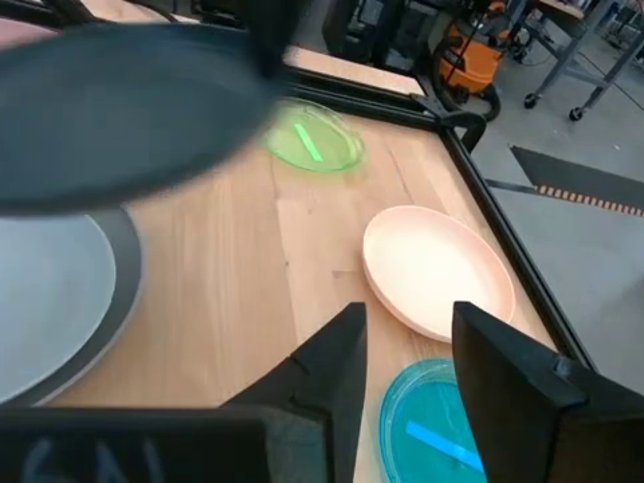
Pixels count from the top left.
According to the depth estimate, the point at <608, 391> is 0.059 m from the camera.
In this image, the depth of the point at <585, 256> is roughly 2.278 m.
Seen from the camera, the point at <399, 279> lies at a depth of 0.460 m.
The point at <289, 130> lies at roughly 0.585 m from the camera.
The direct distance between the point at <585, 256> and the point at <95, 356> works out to 2.554 m.
